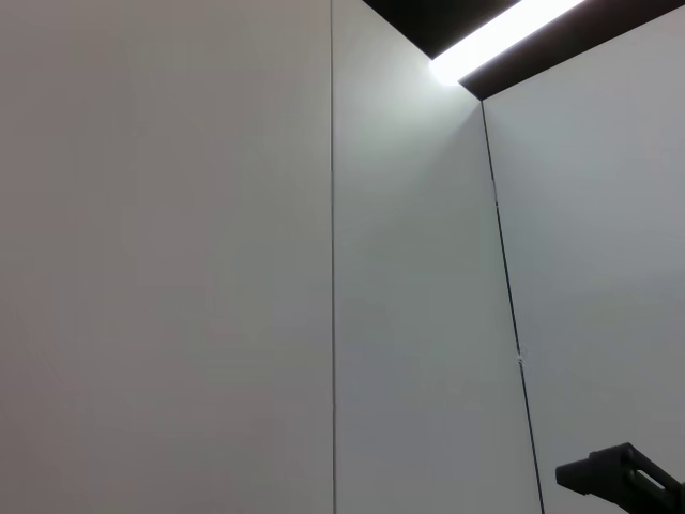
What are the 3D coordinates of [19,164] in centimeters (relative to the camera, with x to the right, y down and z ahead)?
(-23.3, -7.1, 48.6)

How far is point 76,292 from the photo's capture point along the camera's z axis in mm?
484

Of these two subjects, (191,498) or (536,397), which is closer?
(191,498)

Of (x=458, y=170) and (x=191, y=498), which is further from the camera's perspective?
(x=458, y=170)

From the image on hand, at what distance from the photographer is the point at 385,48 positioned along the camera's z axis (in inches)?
38.48

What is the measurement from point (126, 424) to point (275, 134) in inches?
14.18

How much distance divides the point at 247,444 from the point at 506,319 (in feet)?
1.80

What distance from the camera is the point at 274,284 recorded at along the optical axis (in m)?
0.64

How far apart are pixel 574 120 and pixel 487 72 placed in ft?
8.12

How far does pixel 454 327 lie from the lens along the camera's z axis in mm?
865

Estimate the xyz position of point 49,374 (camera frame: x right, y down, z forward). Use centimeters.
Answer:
(-19.5, 7.8, 45.1)

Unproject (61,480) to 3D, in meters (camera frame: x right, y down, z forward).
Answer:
(-0.180, 0.145, 0.433)

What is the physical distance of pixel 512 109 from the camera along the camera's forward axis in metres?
1.14

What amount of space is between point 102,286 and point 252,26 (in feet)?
1.27

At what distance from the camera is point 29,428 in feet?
1.41

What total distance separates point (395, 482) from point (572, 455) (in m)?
0.33

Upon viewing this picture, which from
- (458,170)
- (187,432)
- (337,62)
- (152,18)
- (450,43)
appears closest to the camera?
(187,432)

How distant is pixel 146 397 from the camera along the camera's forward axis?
1.627 ft

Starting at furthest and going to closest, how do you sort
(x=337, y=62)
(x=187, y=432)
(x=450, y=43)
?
(x=450, y=43)
(x=337, y=62)
(x=187, y=432)

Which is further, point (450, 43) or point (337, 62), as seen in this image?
point (450, 43)

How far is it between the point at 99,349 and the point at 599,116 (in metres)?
0.84

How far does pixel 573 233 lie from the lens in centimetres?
97.9

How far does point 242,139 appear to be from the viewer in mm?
672
